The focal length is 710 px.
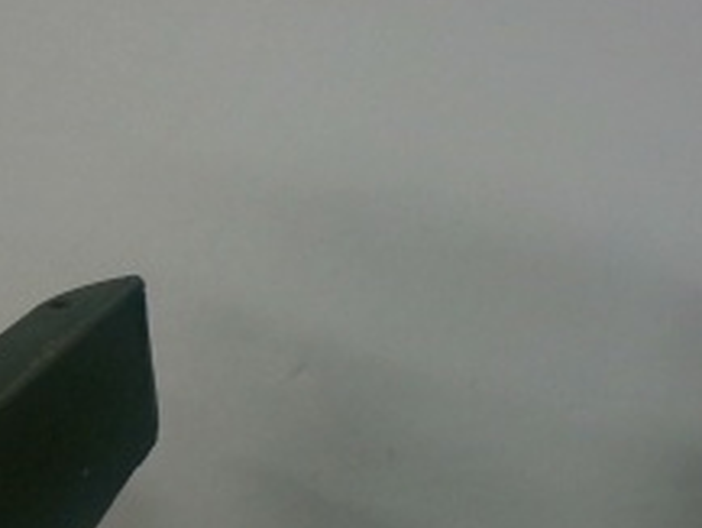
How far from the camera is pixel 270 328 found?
127 mm

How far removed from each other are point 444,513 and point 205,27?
0.418 feet

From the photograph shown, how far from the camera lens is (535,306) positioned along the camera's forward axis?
0.121 metres

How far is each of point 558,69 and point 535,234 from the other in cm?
4.4

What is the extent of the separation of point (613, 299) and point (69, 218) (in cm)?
10.8

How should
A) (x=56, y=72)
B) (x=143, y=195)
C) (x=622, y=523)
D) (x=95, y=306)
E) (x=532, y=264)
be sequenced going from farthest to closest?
(x=56, y=72) > (x=143, y=195) > (x=532, y=264) > (x=622, y=523) > (x=95, y=306)

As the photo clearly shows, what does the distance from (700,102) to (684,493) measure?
8.1cm

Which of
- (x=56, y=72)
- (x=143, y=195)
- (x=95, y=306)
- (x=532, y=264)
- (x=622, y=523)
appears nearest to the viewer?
(x=95, y=306)

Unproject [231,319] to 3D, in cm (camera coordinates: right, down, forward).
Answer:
(-2.1, 1.0, 12.9)

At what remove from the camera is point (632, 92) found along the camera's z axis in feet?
0.470

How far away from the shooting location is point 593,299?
12.0cm

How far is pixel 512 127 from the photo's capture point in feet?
0.469

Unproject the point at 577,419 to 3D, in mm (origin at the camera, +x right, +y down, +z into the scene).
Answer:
(36, 25, 109)

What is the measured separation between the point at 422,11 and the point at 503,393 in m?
0.097

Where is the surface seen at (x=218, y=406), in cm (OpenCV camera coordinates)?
(-2.2, 2.4, 12.1)

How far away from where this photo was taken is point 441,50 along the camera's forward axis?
0.519 ft

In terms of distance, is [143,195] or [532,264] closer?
[532,264]

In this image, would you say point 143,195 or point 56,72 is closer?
point 143,195

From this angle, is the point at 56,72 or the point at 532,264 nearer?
the point at 532,264

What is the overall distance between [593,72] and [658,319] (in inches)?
2.37

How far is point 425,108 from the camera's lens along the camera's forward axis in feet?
0.490

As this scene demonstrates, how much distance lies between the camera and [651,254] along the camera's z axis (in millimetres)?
122

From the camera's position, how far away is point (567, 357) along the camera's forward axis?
0.115 meters
